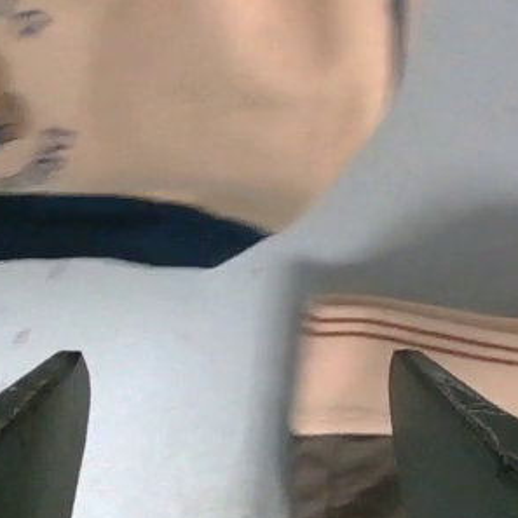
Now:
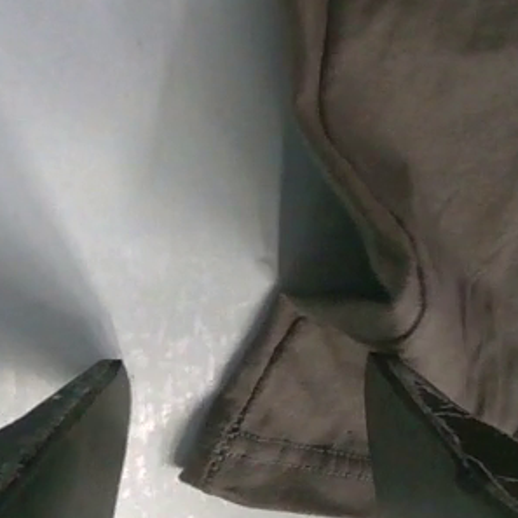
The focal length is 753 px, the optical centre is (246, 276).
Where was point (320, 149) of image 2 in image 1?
out of view
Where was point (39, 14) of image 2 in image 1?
out of view
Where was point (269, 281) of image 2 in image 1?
out of view
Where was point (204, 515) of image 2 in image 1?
out of view
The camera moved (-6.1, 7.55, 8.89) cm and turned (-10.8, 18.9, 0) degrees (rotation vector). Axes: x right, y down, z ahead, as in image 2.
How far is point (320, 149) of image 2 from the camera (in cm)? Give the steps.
In image 1: out of view, so can't triangulate
Depth ≈ 13.6 cm
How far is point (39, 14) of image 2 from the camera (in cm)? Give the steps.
In image 1: out of view, so can't triangulate
Depth ≈ 11.0 cm
